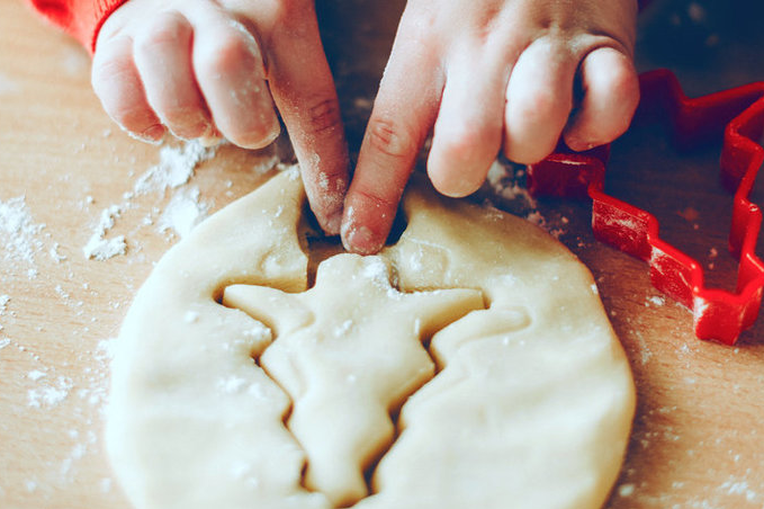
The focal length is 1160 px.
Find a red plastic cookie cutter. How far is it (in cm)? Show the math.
Location: (645, 226)
Edge pixels: (650, 72), (720, 341)
Apparent size = sqrt((720 - 650)^2 + (341 - 72)^2) = 278 px
True size: about 8.0 cm
Depth = focal length * true size / apparent size = 1160 * 8.0 / 278 = 33.4 cm
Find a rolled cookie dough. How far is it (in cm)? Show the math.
Location: (449, 445)
Edge pixels: (109, 400), (629, 422)
Apparent size = sqrt((629 - 109)^2 + (422 - 400)^2) = 520 px
True size: about 12.8 cm
Depth = focal length * true size / apparent size = 1160 * 12.8 / 520 = 28.6 cm
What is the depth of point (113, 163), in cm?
35.5
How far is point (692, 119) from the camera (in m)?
0.350
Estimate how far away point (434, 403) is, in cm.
28.9
